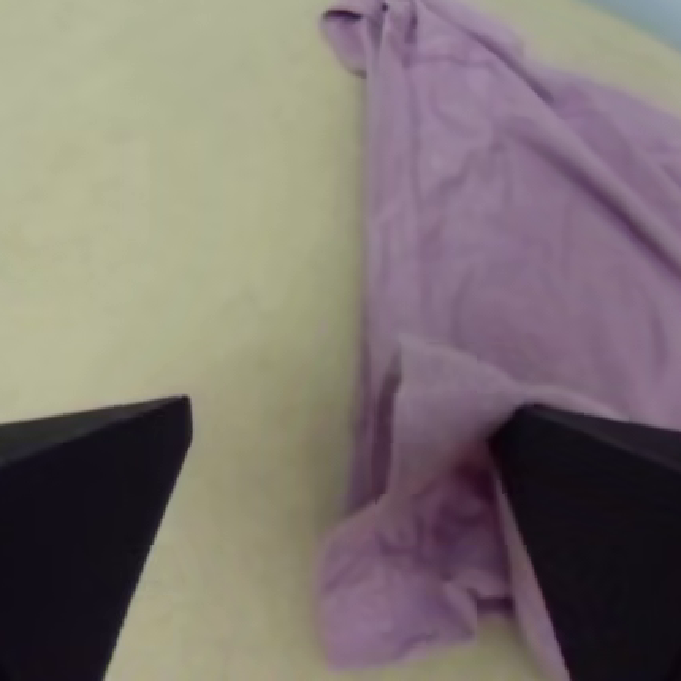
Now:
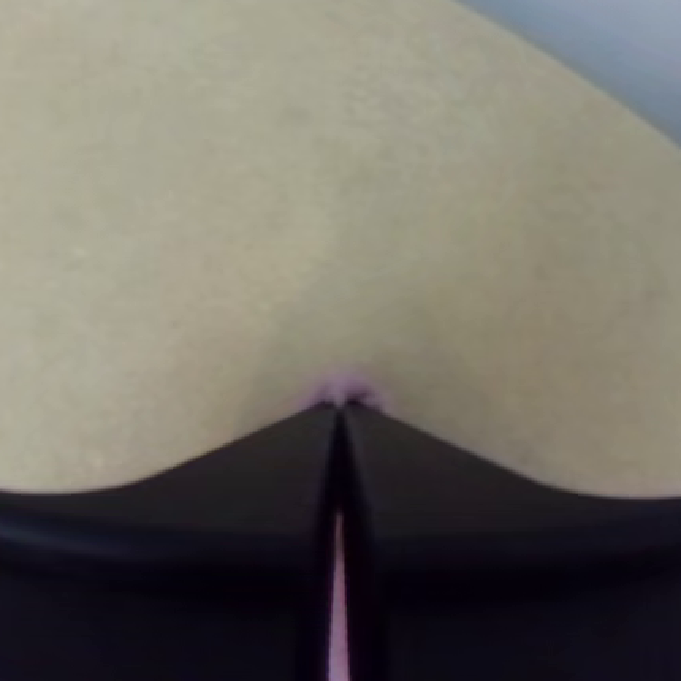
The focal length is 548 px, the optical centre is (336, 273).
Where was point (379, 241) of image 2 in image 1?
[248, 5]
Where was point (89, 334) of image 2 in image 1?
[83, 75]
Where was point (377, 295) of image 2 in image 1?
[251, 28]
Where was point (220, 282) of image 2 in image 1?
[159, 36]
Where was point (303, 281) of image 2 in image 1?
[207, 28]
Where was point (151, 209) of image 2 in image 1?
[115, 14]
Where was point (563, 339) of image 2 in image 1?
[376, 38]
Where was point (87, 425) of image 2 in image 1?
[84, 119]
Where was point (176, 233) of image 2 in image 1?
[131, 21]
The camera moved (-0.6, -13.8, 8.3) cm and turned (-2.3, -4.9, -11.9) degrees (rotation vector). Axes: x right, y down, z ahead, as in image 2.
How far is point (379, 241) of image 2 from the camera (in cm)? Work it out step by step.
Match in image 1: (248, 5)
Lens distortion: too large to triangulate
Estimated depth ≈ 16.0 cm
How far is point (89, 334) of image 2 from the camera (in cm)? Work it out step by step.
Match in image 1: (83, 75)
Lens distortion: too large to triangulate
Estimated depth ≈ 14.2 cm
